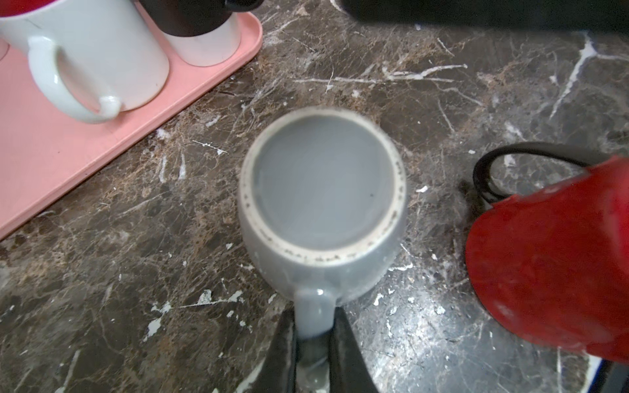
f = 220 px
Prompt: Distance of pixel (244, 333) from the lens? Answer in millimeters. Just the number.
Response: 147

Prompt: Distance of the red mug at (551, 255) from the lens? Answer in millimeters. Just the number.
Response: 104

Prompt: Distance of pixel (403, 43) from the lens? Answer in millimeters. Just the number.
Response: 231

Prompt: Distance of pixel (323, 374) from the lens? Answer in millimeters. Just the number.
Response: 64

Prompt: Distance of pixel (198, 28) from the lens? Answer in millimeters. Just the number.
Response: 187

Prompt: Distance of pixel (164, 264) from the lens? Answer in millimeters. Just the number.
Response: 162

